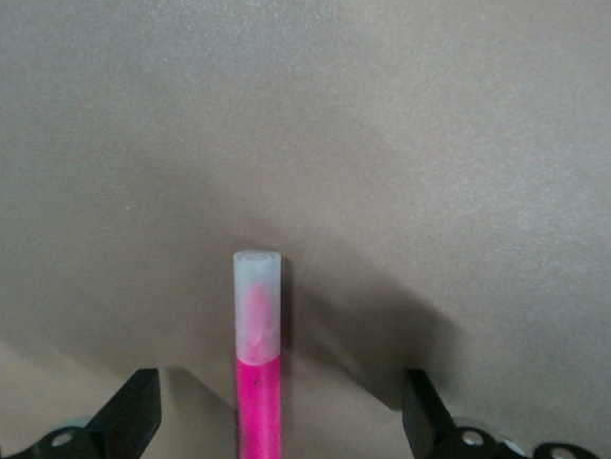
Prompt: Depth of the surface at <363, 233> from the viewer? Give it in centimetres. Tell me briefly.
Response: The distance from the camera to the surface at <363, 233> is 13.4 cm.

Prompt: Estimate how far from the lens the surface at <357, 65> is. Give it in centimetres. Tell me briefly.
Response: From where the picture was taken, the surface at <357, 65> is about 12.4 cm away.

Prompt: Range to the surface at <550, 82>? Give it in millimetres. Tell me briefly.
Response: The z-distance from the camera to the surface at <550, 82> is 119 mm.

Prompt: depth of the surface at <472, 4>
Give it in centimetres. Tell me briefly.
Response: The distance between the lens and the surface at <472, 4> is 11.7 cm.

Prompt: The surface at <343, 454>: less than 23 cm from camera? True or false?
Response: True

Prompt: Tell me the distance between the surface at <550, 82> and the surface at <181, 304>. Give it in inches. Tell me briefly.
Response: A string stretched from the surface at <550, 82> to the surface at <181, 304> would measure 5.4 in.

